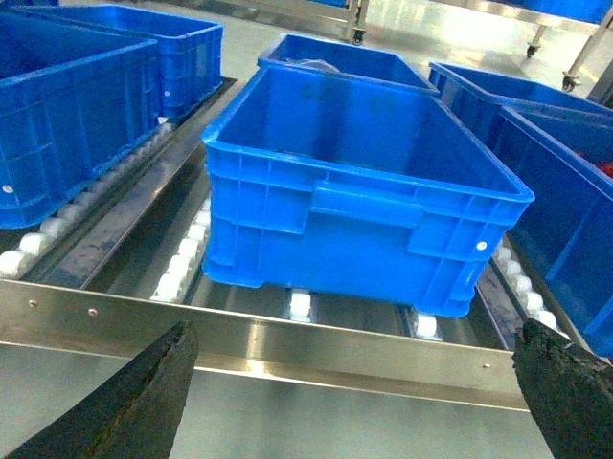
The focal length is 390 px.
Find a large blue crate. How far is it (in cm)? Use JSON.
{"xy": [356, 62], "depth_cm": 109.1}
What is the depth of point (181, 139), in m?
0.715
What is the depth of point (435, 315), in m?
0.463
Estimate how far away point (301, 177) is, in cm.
35.2
